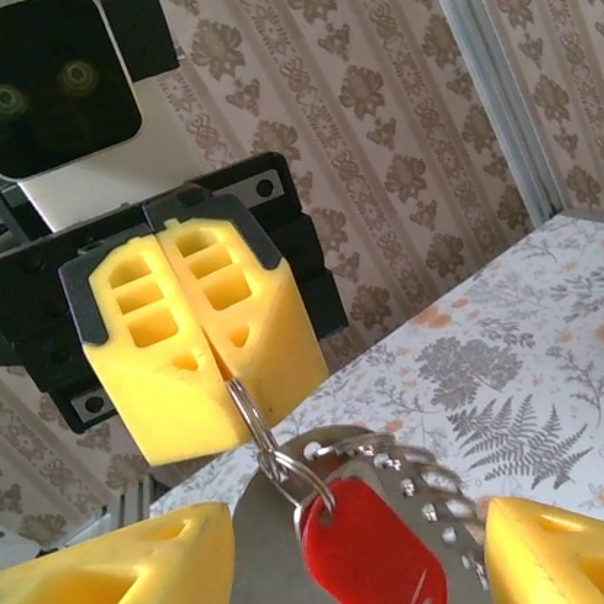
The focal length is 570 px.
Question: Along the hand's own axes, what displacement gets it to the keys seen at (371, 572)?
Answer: right: 0.003 meters, down: 0.032 meters, forward: 0.018 meters

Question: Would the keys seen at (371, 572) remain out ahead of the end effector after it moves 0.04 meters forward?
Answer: no

